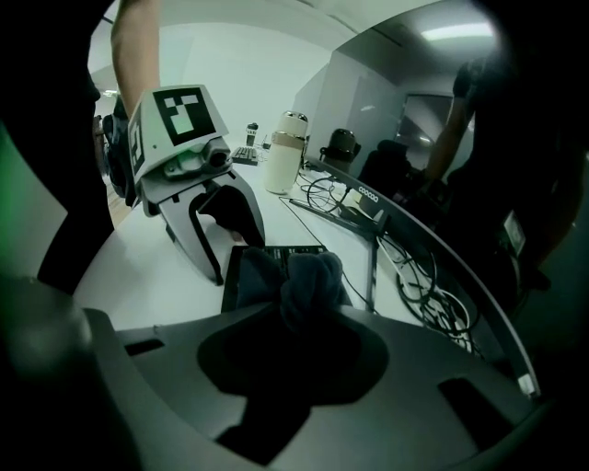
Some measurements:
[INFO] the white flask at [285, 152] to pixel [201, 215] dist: 0.242 m
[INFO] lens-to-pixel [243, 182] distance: 0.176 m
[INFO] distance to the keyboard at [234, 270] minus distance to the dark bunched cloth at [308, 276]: 0.044 m
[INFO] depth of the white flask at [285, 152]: 0.314 m
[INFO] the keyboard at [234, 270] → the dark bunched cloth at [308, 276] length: 0.088 m
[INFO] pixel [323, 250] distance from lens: 0.187 m
